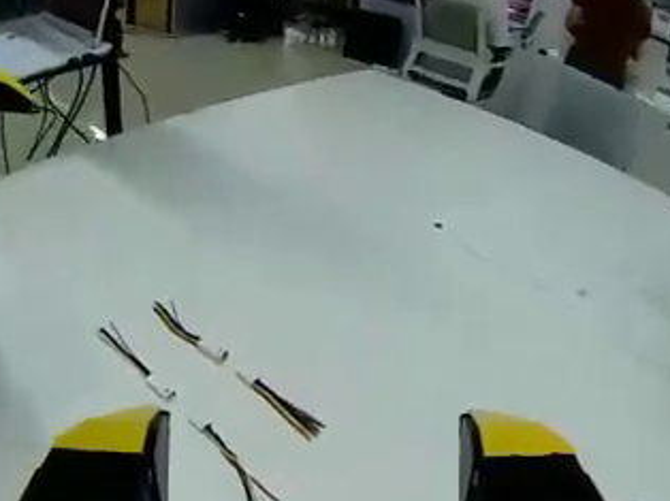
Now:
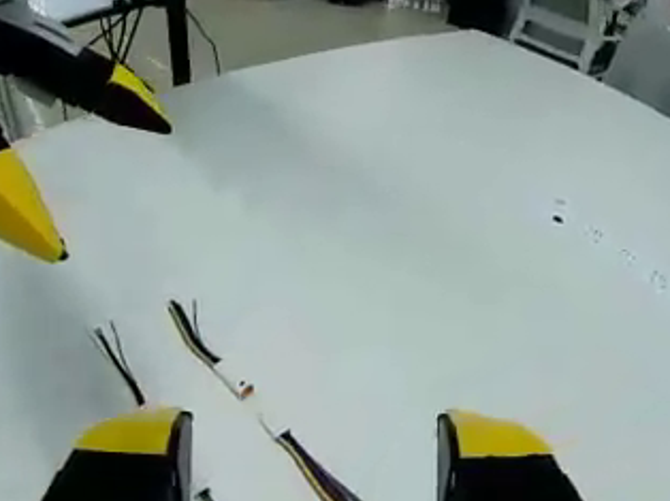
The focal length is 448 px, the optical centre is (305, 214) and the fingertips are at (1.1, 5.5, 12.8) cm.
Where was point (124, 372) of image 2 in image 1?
[129, 354]
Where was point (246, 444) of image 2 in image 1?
[228, 393]
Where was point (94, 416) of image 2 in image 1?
[93, 403]
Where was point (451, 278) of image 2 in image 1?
[362, 273]
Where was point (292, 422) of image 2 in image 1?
[259, 375]
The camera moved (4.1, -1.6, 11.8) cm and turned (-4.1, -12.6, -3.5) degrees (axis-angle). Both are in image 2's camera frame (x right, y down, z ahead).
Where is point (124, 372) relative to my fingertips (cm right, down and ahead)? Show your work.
Same point in image 1: (129, 354)
Lens distortion: large, but it has little effect on this depth
With the camera's turn undone = (129, 354) rotated by (4.1, 12.6, 3.5) degrees = (231, 305)
Parallax in x = 231 - 124 = 107 px
Pixels from centre = 231 - 305 = -74 px
Depth = (focal length * move right - pixels from centre * move ahead) / parallax = (448 * 4.1 - (-74) * 11.8) / 107 = (1836.8 - (-873.2)) / 107 = 2710 / 107 = 25.3 cm
Right of the camera: about -11.4 cm
Down from the camera: about 10.0 cm
Offset = (right, down, depth) - fingertips = (-11.4, 10.0, 25.3) - (1.1, 5.5, 12.8) = (-12.5, 4.5, 12.5) cm
Is that point where the fingertips would close? no
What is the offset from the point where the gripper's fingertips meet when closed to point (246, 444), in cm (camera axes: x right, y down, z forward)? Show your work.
Same point in image 1: (228, 393)
Lens distortion: too large to triangulate
Estimated depth: about 22.8 cm
Right of the camera: about -3.4 cm
Down from the camera: about 13.1 cm
Offset = (right, down, depth) - fingertips = (-3.4, 13.1, 22.8) - (1.1, 5.5, 12.8) = (-4.5, 7.6, 10.0) cm
Is that point where the fingertips would close? no
